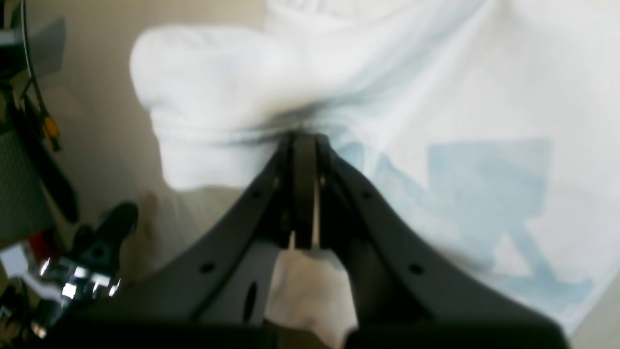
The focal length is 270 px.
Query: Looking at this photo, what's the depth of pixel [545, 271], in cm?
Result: The estimated depth of pixel [545, 271] from the camera is 16.6 cm.
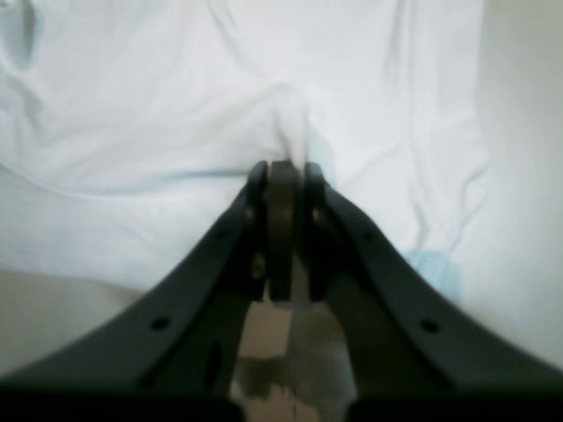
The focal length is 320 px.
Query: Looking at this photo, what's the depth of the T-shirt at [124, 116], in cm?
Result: The estimated depth of the T-shirt at [124, 116] from the camera is 16.2 cm.
